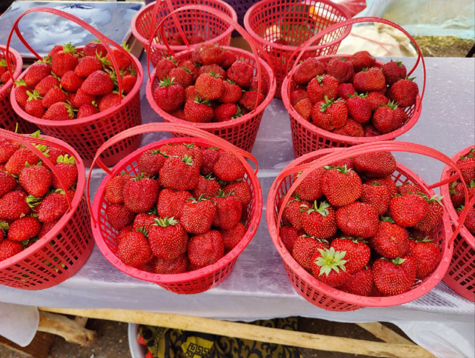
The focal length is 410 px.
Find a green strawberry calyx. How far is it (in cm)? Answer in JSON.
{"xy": [331, 261], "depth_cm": 37.3}
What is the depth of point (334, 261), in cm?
37.3
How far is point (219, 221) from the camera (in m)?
0.426
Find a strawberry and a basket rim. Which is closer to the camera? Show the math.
Strawberry: pixel (375, 164), depth ≈ 43.7 cm
Basket rim: pixel (352, 297), depth ≈ 37.7 cm
Comparison: 37.7 < 43.7
Closer to the camera: basket rim
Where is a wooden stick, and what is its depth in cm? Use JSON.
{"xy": [250, 331], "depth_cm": 55.5}
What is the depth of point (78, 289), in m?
0.497
